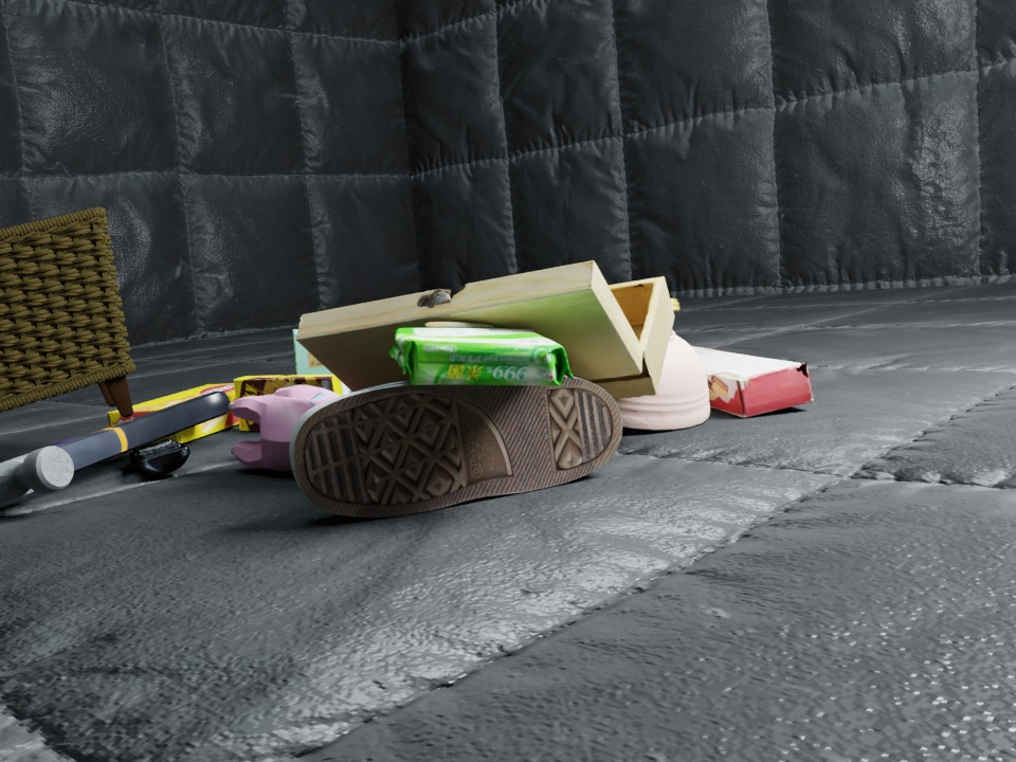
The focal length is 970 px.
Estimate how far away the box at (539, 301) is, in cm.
81.9
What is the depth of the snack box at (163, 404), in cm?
113.8
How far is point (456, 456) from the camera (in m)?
0.671
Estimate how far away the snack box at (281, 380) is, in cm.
106.6
